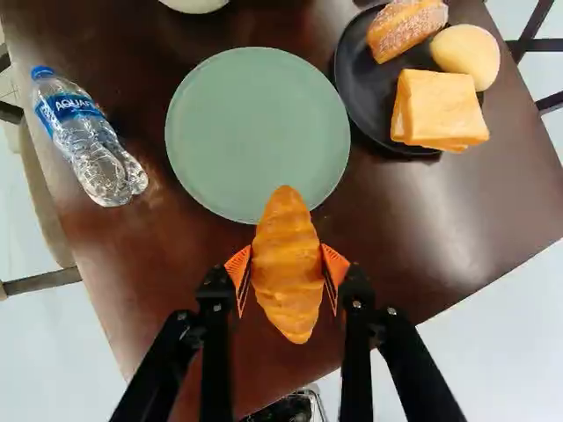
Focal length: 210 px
Prompt: After applying np.flipud to the image, which would appear higher, the croissant or the squarish orange-yellow sandwich?
Response: The croissant

Prompt: Consider two claims. First: the dusted roll is farther from the lens than the croissant. Second: the croissant is farther from the lens than the dusted roll. Which one is wrong, the first claim or the second claim?
Response: The second claim

Prompt: Of the croissant or the pale round bun, which one would someone be wrong to call the one on the right in this photo?
Response: The croissant

Prompt: Numbering them 1 and 2 from the left in this photo, which gets number 1, the croissant or the pale round bun?
Response: The croissant

Prompt: Stitching this image onto the left end of a panorama, would the squarish orange-yellow sandwich sit nearer the stitch line than the far edge?
Response: Yes

Prompt: Which of the pale round bun or the croissant could the wrist camera touch with a longer straight move?
Response: The pale round bun

